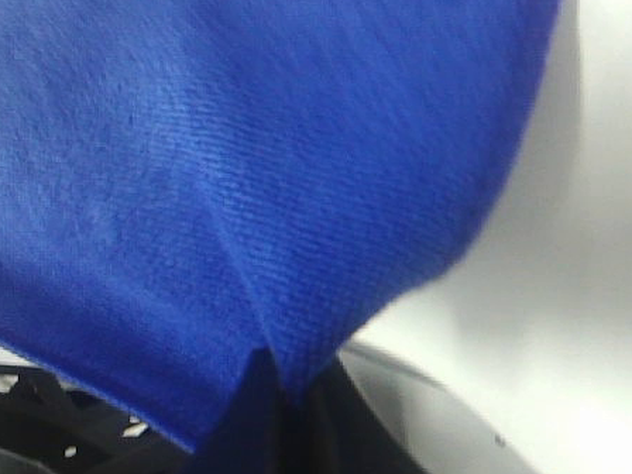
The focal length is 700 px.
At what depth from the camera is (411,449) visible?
18.6cm

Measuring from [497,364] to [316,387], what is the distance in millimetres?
68

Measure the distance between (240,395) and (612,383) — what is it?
0.08 m

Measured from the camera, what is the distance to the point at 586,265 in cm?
13.1

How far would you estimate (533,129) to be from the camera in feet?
0.40

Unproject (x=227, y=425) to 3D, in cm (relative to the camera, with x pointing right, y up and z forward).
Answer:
(-1.1, -2.4, 9.1)

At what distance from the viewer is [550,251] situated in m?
0.13

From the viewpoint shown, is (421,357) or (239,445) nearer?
(239,445)

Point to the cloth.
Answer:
[189,114]

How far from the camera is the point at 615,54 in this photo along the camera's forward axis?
111 mm

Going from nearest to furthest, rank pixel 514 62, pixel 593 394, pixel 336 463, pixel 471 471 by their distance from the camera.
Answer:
1. pixel 336 463
2. pixel 514 62
3. pixel 593 394
4. pixel 471 471

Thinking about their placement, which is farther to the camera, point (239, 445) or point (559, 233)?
point (559, 233)

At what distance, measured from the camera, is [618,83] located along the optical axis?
0.11 meters

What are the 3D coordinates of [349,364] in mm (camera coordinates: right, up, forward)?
(8, -33, 183)

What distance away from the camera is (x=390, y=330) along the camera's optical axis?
17.0 centimetres

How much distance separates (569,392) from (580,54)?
7.2cm

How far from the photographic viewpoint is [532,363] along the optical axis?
0.496 feet

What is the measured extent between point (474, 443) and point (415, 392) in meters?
0.02
